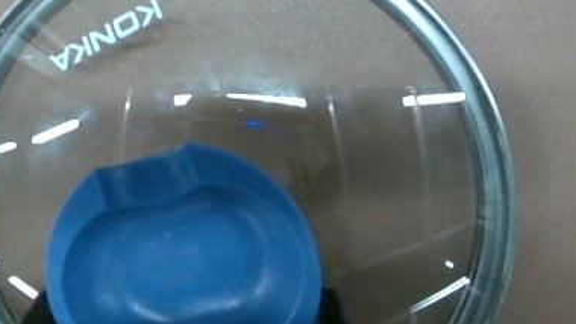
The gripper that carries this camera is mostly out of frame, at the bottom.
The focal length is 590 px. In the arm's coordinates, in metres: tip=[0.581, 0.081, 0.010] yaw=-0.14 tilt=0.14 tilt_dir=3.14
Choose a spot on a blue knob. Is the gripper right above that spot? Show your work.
Blue knob: pixel (184, 265)
Spot straight below the gripper: (190, 313)
Offset right in the picture ≈ 0.006 m
Offset up in the picture ≈ 0.027 m
Picture right, in the arm's axes = (cos(yaw), sin(yaw)) = (cos(-0.14), sin(-0.14)) = (0.990, -0.140)
Picture up, in the arm's axes = (-sin(yaw), cos(yaw)) = (0.140, 0.990)
Move = offset right * picture right + offset up * picture up = 0.006 * (0.990, -0.140) + 0.027 * (0.140, 0.990) = (0.010, 0.026) m
Goal = tip + move = (0.581, 0.081) + (0.010, 0.026) = (0.591, 0.107) m
Length of the move = sqrt(0.010^2 + 0.026^2) = 0.028 m
Lined up (within 0.02 m)? 0.028 >= 0.02, so no
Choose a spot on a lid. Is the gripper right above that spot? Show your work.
Lid: pixel (255, 40)
Spot straight below the gripper: (190, 313)
Offset right in the picture ≈ 0.018 m
Offset up in the picture ≈ 0.075 m
Picture right, in the arm's axes = (cos(yaw), sin(yaw)) = (cos(-0.14), sin(-0.14)) = (0.990, -0.140)
Picture up, in the arm's axes = (-sin(yaw), cos(yaw)) = (0.140, 0.990)
Move = offset right * picture right + offset up * picture up = 0.018 * (0.990, -0.140) + 0.075 * (0.140, 0.990) = (0.028, 0.072) m
Goal = tip + move = (0.581, 0.081) + (0.028, 0.072) = (0.609, 0.153) m
Length of the move = sqrt(0.028^2 + 0.072^2) = 0.077 m
Lined up (within 0.02 m)? 0.077 >= 0.02, so no
